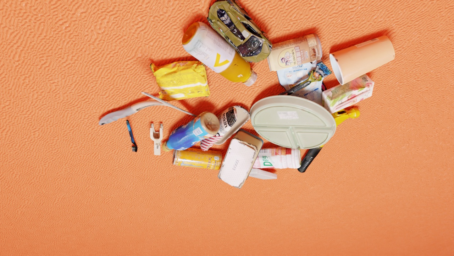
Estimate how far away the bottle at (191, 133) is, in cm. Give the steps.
Edges: (164, 150), (217, 117)
Physical size ≈ 17.1 cm
Size in the image = √((217 - 164)² + (150 - 117)²) = 62 px
Focal length ≈ 330 px
Distance = focal length · physical size / size in the image = 330 · 17.1 / 62 = 91.0 cm
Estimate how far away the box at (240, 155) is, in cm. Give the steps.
Edges: (251, 133), (228, 183)
Physical size ≈ 16.2 cm
Size in the image = √((251 - 228)² + (183 - 133)²) = 55 px
Distance = focal length · physical size / size in the image = 330 · 16.2 / 55 = 97.2 cm
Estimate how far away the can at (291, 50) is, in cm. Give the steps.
Edges: (267, 59), (321, 45)
Physical size ≈ 12.3 cm
Size in the image = √((321 - 267)² + (59 - 45)²) = 56 px
Distance = focal length · physical size / size in the image = 330 · 12.3 / 56 = 72.5 cm
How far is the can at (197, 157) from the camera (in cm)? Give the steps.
Edges: (173, 155), (221, 161)
Physical size ≈ 15.0 cm
Size in the image = √((221 - 173)² + (161 - 155)²) = 48 px
Distance = focal length · physical size / size in the image = 330 · 15.0 / 48 = 103.1 cm
